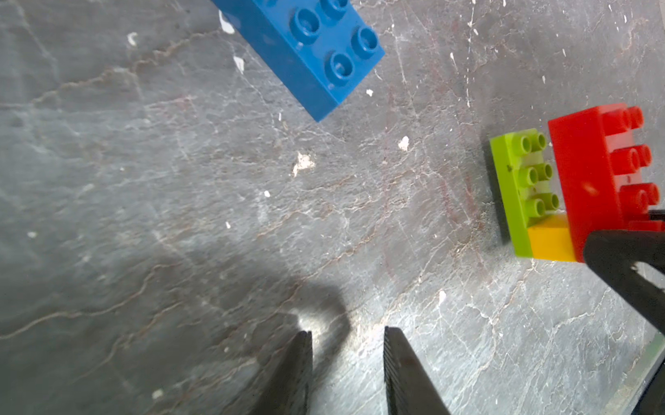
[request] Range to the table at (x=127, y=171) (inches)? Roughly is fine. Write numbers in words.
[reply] three inches
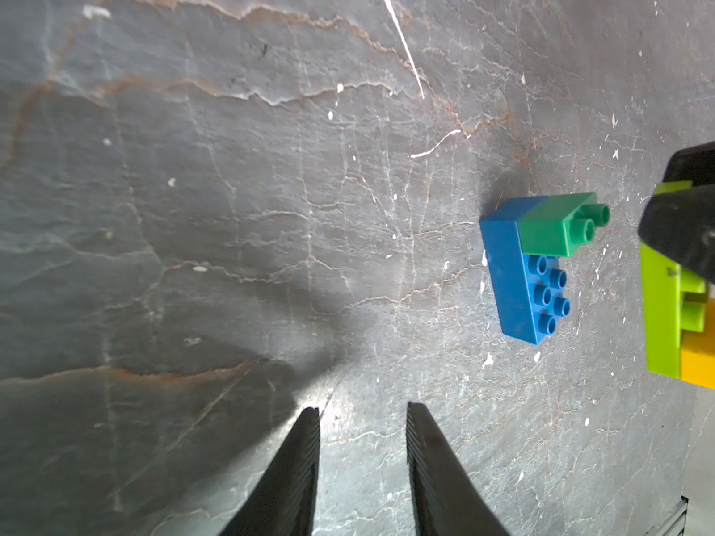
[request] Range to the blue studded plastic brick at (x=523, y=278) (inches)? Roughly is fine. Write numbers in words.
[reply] six inches
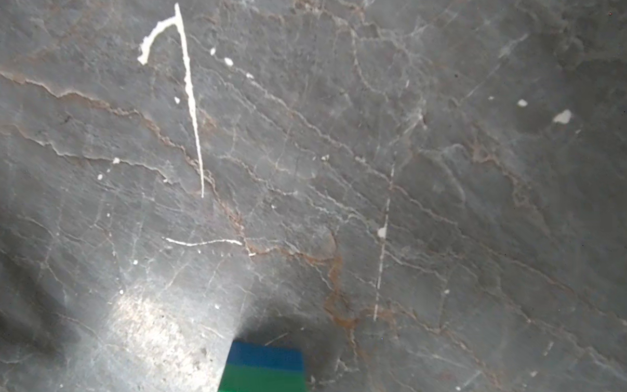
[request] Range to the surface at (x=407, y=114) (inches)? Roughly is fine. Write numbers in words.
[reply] six inches
